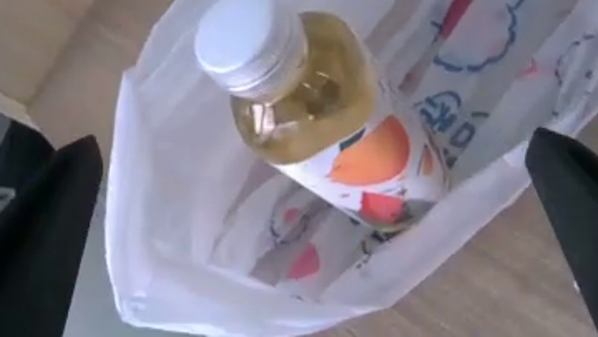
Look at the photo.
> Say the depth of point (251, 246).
Approximately 36.2 cm.
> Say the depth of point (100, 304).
Approximately 152.1 cm.
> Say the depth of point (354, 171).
Approximately 24.9 cm.
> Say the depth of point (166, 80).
Approximately 28.5 cm.
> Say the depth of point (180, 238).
Approximately 33.9 cm.
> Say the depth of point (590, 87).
Approximately 27.8 cm.
